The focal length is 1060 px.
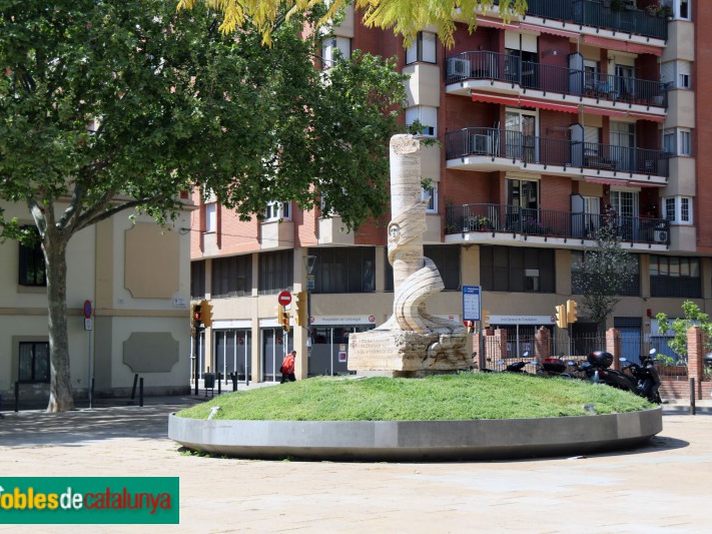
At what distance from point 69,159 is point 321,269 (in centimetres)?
2330

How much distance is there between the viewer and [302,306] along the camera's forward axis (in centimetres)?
3159

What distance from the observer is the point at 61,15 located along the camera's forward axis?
987 inches

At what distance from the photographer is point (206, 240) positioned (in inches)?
2052

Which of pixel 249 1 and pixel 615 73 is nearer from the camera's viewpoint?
pixel 249 1

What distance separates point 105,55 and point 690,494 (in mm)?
17516

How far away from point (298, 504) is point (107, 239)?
25248 millimetres

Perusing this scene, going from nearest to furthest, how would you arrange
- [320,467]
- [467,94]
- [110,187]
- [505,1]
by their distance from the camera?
[505,1]
[320,467]
[110,187]
[467,94]

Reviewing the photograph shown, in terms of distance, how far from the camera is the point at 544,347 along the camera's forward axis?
112ft

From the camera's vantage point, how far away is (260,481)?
41.4ft

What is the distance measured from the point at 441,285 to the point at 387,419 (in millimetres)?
5152

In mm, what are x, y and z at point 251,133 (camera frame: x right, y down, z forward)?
(-2502, -3199, 25408)

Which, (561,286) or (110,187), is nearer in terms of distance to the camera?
(110,187)

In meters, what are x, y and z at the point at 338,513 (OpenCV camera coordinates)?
(-0.16, 2.31, 9.93)

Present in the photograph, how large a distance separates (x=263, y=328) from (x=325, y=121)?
21.8 metres

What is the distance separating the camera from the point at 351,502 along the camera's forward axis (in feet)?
35.0

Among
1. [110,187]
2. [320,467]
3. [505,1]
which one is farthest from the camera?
[110,187]

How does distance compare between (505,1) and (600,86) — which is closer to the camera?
(505,1)

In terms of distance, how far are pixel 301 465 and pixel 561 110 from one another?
34.3 meters

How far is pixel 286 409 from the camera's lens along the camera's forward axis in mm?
15730

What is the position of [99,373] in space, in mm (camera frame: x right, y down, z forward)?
(-8231, 3408, 33898)

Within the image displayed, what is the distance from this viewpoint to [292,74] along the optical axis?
28699mm

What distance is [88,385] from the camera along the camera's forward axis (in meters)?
33.2
